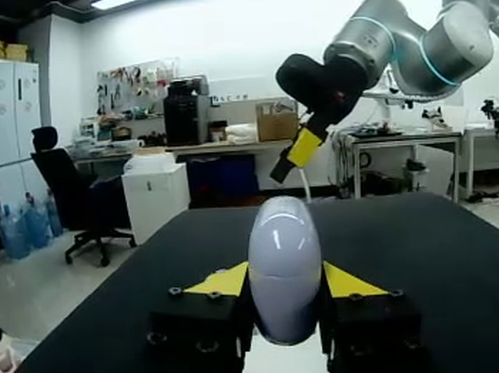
Prompt: Give me the range from the camera to the box located at (277, 120). (in feet) Tell me briefly.
Response: From the lens, the box located at (277, 120) is about 8.3 feet away.

Prompt: 2.4 feet wide hole, the box located at (277, 120) pass or not
Response: Yes.

